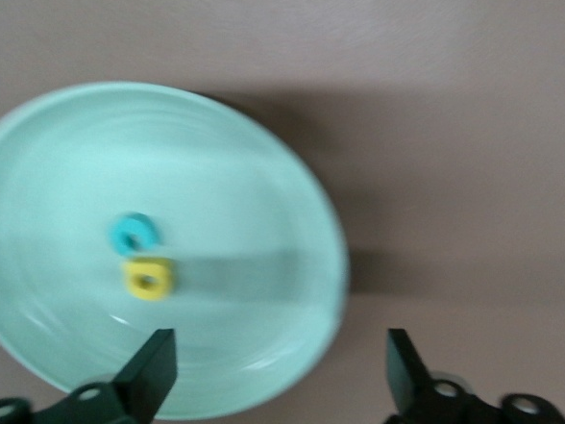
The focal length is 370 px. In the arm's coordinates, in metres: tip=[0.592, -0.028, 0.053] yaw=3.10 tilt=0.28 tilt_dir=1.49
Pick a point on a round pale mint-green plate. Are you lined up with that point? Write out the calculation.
Round pale mint-green plate: at (89, 155)
Where the gripper would land: (288, 275)
Error right in the image ≈ -0.098 m
Error up in the image ≈ 0.071 m
Image right, in the arm's axes = (cos(yaw), sin(yaw)) = (cos(3.10), sin(3.10)) = (-0.999, 0.042)
Image up, in the arm's axes = (-sin(yaw), cos(yaw)) = (-0.042, -0.999)
Move = error right × image right + error up × image up = -0.098 × (-0.999, 0.042) + 0.071 × (-0.042, -0.999) = (0.095, -0.075) m
Target = tip + move = (0.592, -0.028) + (0.095, -0.075) = (0.687, -0.103) m
Length of the move = √(0.095² + (-0.075)²) = 0.121 m
Lined up (within 0.02 m)? 0.121 ≥ 0.02, so no
